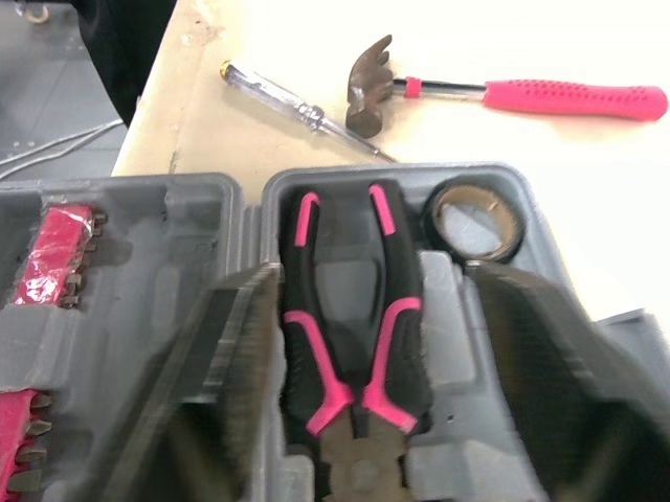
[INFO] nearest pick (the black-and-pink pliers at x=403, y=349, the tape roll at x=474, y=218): The black-and-pink pliers
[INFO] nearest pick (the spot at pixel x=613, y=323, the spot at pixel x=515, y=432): The spot at pixel x=515, y=432
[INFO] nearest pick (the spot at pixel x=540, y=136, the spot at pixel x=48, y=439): The spot at pixel x=48, y=439
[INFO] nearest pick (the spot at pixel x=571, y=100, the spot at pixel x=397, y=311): The spot at pixel x=397, y=311
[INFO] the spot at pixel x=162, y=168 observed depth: 0.21 m
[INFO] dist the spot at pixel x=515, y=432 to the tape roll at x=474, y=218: 0.12 m
